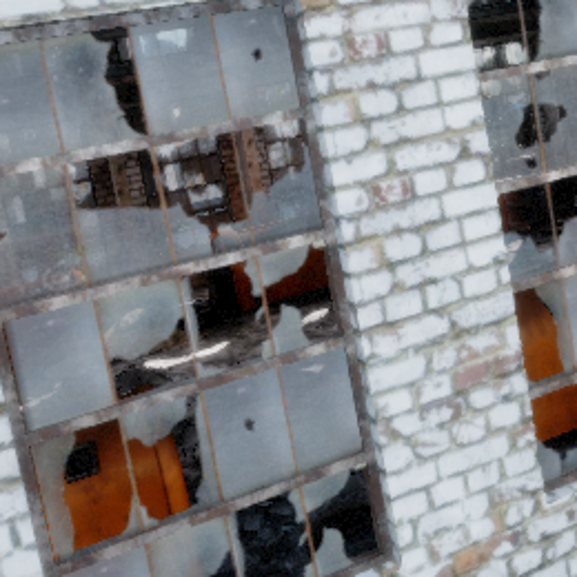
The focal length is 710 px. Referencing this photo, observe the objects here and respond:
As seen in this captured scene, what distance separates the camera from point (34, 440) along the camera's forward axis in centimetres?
556

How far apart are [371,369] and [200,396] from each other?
9.44m

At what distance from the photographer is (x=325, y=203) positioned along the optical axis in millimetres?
6137

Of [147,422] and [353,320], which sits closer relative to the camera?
[353,320]

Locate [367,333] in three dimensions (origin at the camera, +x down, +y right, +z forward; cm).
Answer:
(34, 66, 634)

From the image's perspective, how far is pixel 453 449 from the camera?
22.6 ft

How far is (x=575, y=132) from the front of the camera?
28239mm

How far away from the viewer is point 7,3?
4762mm

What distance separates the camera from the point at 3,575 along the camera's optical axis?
18.1ft

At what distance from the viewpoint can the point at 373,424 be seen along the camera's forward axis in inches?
259

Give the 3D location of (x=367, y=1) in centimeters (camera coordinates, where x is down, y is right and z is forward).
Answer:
(-247, 67, 581)

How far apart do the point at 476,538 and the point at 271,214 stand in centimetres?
1900

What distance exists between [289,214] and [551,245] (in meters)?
20.0

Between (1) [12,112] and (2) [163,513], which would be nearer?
(2) [163,513]

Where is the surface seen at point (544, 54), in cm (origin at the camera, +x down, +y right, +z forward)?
(-952, 1026, 2798)

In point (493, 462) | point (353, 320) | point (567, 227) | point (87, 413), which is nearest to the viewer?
point (87, 413)

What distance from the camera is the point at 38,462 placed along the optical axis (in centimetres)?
873

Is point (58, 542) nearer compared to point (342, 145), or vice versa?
point (342, 145)

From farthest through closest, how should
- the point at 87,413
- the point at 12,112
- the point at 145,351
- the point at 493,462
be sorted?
1. the point at 12,112
2. the point at 145,351
3. the point at 493,462
4. the point at 87,413

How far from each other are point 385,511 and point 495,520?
111 cm

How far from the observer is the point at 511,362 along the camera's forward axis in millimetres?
6970

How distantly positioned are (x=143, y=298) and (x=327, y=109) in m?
17.5

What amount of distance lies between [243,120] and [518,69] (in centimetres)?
282
